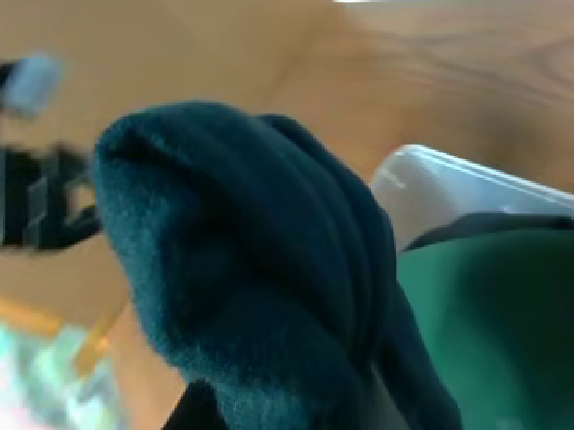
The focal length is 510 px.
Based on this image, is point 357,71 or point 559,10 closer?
point 559,10

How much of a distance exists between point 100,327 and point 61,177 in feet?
2.56

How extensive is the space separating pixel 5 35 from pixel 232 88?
1.233ft

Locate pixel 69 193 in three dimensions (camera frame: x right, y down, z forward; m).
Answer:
(-0.133, -0.014, 0.310)

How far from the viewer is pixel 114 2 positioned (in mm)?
804

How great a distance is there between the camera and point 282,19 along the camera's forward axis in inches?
36.63

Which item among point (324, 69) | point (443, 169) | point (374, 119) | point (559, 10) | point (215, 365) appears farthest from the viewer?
point (324, 69)

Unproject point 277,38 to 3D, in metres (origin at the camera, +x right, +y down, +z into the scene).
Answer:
(-0.017, -0.334, 0.940)

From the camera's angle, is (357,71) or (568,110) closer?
(568,110)

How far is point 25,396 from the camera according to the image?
0.99 metres

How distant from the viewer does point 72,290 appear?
3.144 ft

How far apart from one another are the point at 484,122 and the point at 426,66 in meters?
0.16

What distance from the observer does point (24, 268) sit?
90.7cm

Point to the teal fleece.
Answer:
(249, 268)

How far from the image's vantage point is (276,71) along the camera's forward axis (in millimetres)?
963

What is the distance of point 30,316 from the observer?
0.94 metres

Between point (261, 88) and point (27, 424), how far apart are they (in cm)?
79.0

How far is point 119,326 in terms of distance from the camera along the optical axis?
0.99 meters
